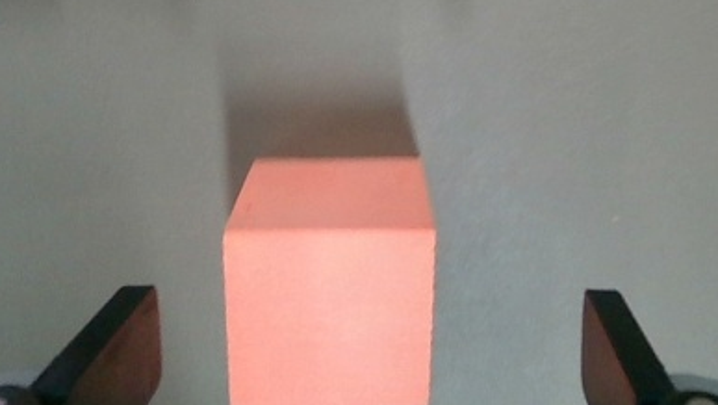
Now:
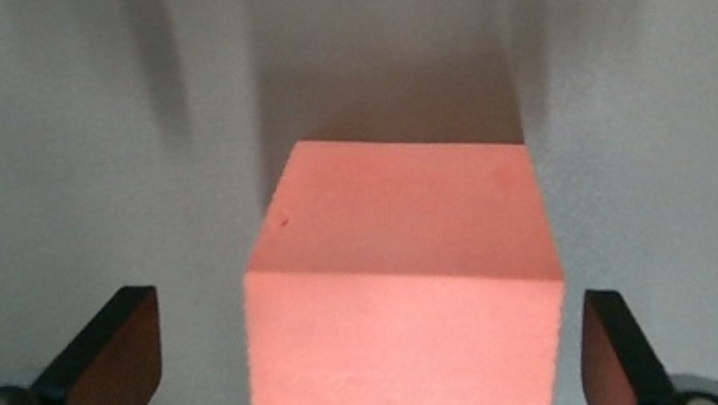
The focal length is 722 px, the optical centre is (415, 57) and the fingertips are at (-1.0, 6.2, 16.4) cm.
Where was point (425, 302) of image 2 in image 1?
[345, 250]
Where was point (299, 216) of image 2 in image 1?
[258, 203]
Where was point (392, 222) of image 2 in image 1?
[323, 204]
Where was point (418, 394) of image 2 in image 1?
[341, 318]
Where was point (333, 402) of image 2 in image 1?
[282, 329]
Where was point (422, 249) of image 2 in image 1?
[343, 218]
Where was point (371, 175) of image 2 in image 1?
[309, 179]
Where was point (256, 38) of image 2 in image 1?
[225, 86]
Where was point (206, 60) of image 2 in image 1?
[189, 104]
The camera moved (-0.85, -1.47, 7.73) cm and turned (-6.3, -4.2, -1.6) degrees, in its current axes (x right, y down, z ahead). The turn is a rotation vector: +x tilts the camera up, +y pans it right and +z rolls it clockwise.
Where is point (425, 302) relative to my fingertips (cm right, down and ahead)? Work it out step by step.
Match in image 1: (345, 250)
Lens distortion: small
With the camera's turn undone = (345, 250) rotated by (6.3, 4.2, 1.6) degrees = (395, 165)
Parallax in y = 165 - 302 = -137 px
Pixels from centre = 165 - 57 = 108 px
Depth = (focal length × move down - pixels from centre × move ahead) / parallax = (722 × (-1.47) - 108 × 7.73) / (-137) = (-1061.34 - 834.84) / (-137) = -1896.18 / (-137) = 13.8 cm
Right of the camera = (x - centre x) × depth / focal length = (425 - 415) × 13.8 / 722 = 0.2 cm
Down from the camera = (y - centre y) × depth / focal length = (302 - 57) × 13.8 / 722 = 4.7 cm
From the fingertips = (right, down, depth) - fingertips = (0.2, 4.7, 13.8) - (-1.0, 6.2, 16.4) = (1.2, -1.5, -2.6) cm
Between the fingers? maybe
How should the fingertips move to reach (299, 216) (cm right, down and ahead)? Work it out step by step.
Match in image 1: (258, 203)
Lens distortion: small
With the camera's turn undone = (258, 203) rotated by (6.3, 4.2, 1.6) degrees = (312, 117)
Parallax in y = 117 - 216 = -99 px
Pixels from centre = 117 - 57 = 60 px
Depth = (focal length × move down - pixels from centre × move ahead) / parallax = (722 × (-1.47) - 60 × 7.73) / (-99) = (-1061.34 - 463.8) / (-99) = -1525.14 / (-99) = 15.4 cm
Right of the camera = (x - centre x) × depth / focal length = (299 - 415) × 15.4 / 722 = -2.5 cm
Down from the camera = (y - centre y) × depth / focal length = (216 - 57) × 15.4 / 722 = 3.4 cm
From the fingertips = (right, down, depth) - fingertips = (-2.5, 3.4, 15.4) - (-1.0, 6.2, 16.4) = (-1.5, -2.8, -1.0) cm
Between the fingers? no
